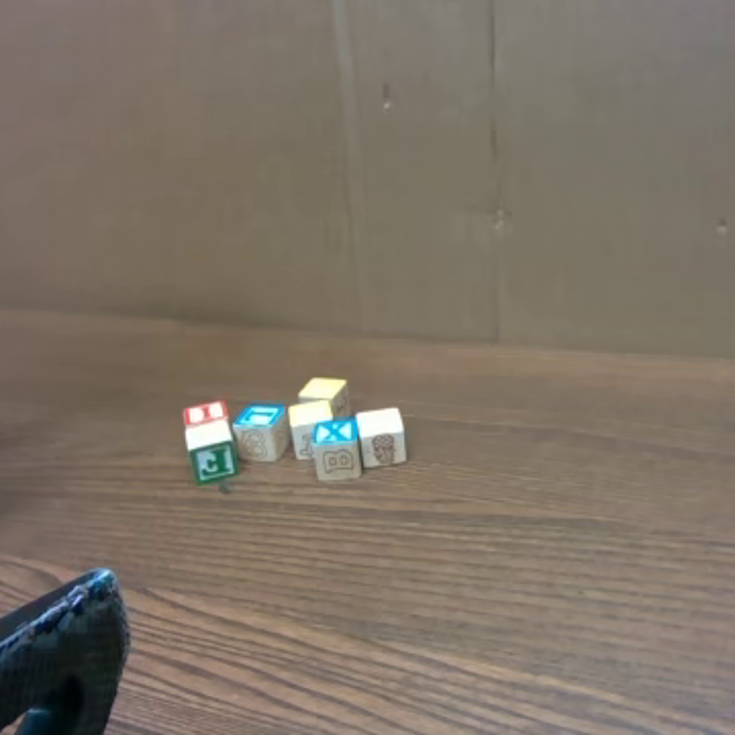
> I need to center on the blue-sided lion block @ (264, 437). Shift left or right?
Left.
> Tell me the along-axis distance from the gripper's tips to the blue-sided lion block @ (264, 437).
About 0.336 meters.
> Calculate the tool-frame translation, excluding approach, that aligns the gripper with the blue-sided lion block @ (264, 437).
0.128 meters left, then 0.173 meters down.
